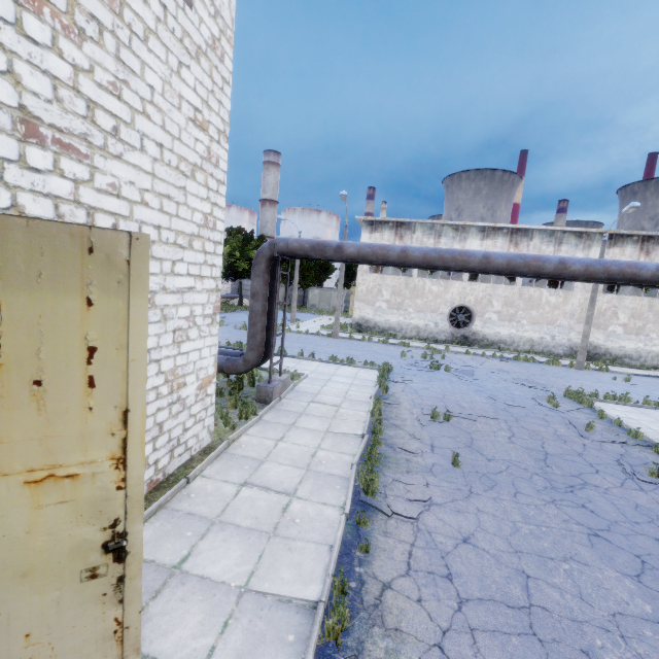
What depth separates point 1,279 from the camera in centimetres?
214

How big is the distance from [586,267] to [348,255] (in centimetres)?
624

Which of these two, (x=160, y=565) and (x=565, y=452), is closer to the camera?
(x=160, y=565)

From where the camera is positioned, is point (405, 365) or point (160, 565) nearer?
point (160, 565)

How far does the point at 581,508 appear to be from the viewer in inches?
266

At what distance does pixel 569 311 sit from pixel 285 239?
25729 mm

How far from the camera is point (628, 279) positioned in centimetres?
844

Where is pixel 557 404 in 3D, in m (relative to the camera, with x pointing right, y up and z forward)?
(9.20, -3.01, 13.29)

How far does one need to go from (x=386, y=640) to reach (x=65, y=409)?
4.19 meters

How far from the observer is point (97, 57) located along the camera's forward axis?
411 cm

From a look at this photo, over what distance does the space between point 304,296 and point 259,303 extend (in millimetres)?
43758

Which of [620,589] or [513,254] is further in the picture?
[513,254]

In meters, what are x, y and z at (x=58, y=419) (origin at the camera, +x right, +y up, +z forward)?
(-1.97, -0.66, 2.40)

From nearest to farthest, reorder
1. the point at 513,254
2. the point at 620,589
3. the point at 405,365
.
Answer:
the point at 620,589, the point at 513,254, the point at 405,365

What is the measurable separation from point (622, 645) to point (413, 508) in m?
3.01

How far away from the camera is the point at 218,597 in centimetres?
416

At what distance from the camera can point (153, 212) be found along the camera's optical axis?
5.33 m

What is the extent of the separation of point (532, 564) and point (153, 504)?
617 centimetres

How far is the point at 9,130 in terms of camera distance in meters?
3.32

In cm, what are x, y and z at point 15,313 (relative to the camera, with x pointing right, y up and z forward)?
(-209, 11, 220)

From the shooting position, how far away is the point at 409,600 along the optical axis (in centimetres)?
436

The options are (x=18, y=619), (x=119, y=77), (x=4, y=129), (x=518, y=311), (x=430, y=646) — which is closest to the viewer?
(x=18, y=619)

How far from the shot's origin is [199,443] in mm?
7484
